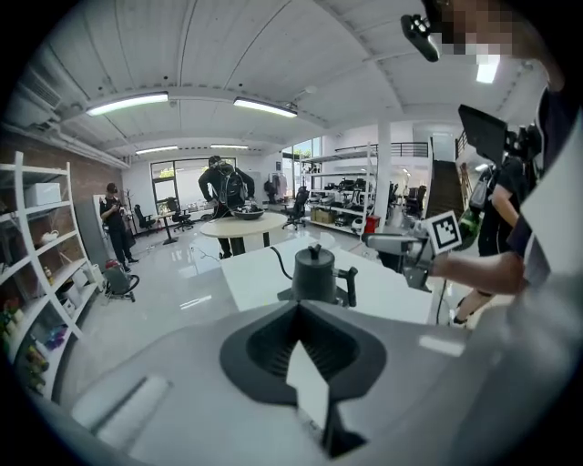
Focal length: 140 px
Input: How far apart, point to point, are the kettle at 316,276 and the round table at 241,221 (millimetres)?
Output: Looks like 1369 millimetres.
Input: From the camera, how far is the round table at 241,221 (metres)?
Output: Looks like 1.490 metres.
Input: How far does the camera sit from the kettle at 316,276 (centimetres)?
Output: 30.4 centimetres.
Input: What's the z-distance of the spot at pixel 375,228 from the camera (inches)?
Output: Approximately 103.9 inches.
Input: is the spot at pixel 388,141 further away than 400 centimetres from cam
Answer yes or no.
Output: no
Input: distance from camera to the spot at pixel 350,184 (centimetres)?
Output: The depth is 274.9 centimetres.
